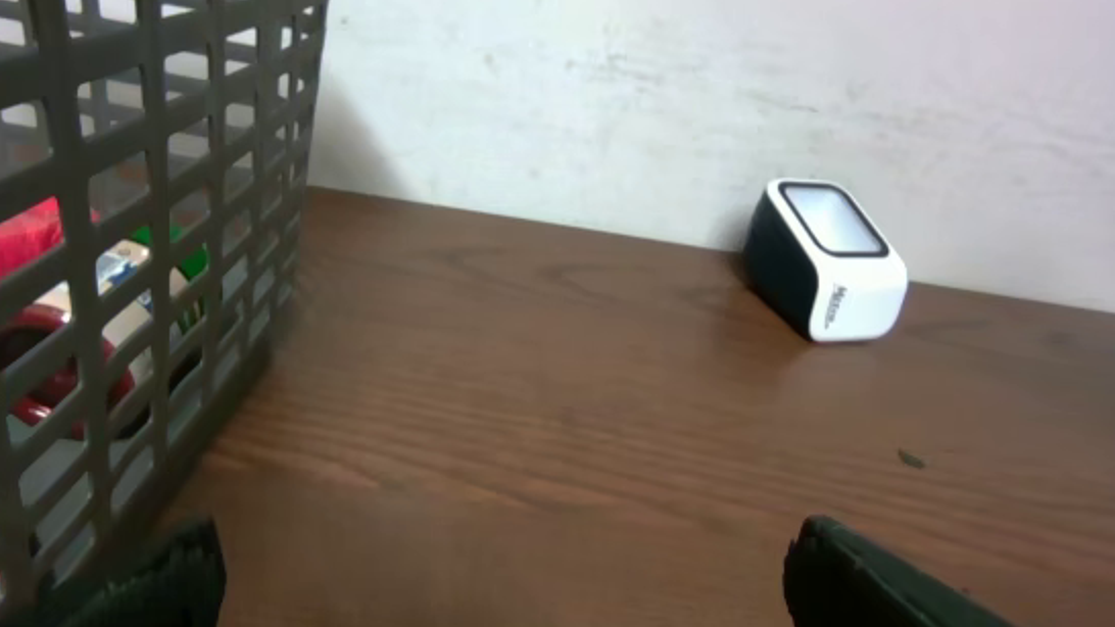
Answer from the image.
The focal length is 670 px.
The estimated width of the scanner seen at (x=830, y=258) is 14.1 cm.
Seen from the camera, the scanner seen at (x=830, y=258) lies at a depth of 48.3 cm.
